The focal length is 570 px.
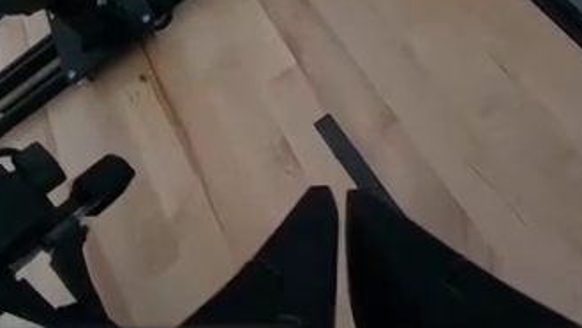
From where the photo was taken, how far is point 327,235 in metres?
0.08

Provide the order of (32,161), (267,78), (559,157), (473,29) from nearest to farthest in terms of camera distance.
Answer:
(32,161), (559,157), (473,29), (267,78)

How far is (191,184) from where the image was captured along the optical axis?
1.828ft

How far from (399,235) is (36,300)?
1.250 ft

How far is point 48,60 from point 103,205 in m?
0.34

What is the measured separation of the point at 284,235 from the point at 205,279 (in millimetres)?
449

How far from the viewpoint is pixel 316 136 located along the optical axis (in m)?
0.52

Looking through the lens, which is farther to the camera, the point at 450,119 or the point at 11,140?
the point at 11,140

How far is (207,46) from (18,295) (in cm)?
32.3

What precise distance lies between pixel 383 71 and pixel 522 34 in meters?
0.12

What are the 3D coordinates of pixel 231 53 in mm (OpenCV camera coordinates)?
(-62, -116, 595)

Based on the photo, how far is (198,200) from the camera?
54.8 cm

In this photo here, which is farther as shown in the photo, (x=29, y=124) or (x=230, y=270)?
(x=29, y=124)

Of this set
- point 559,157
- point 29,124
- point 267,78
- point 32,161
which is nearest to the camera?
point 32,161

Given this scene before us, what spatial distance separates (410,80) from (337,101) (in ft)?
0.22

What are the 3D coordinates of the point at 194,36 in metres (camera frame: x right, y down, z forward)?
(-0.107, -0.142, 0.625)

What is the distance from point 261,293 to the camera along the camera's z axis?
6.7 centimetres

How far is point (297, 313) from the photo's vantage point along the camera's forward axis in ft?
0.20

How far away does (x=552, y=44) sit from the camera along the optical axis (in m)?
0.46

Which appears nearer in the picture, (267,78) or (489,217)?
(489,217)

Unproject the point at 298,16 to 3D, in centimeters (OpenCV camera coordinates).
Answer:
(0.8, -15.1, 57.7)

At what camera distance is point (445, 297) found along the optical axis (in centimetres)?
6.6

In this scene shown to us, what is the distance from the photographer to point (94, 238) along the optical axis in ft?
1.91
